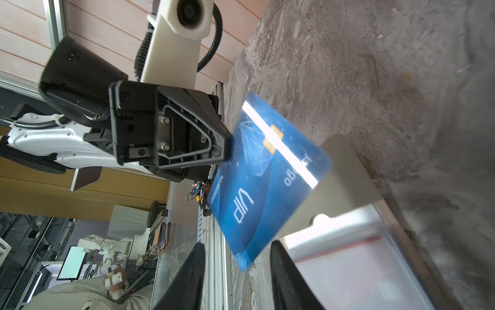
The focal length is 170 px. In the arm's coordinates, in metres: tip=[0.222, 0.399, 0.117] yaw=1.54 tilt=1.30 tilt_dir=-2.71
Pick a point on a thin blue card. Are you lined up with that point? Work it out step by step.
Thin blue card: pixel (275, 167)
Spot straight below the gripper: (248, 251)
Gap right in the image ≈ 0.039 m
Gap up in the image ≈ 0.030 m
Image right, in the arm's axes = (cos(yaw), sin(yaw)) = (cos(1.54), sin(1.54)) = (0.031, 1.000)
Image up, in the arm's axes = (-sin(yaw), cos(yaw)) = (-1.000, 0.031)
Move = gap right × image right + gap up × image up = 0.039 × (0.031, 1.000) + 0.030 × (-1.000, 0.031) = (-0.029, 0.040) m
New position = tip + move = (0.222, 0.399) + (-0.029, 0.040) = (0.193, 0.439) m
Length of the move = √((-0.029)² + 0.040²) = 0.049 m
Lined up (within 0.02 m)? 0.049 ≥ 0.02, so no
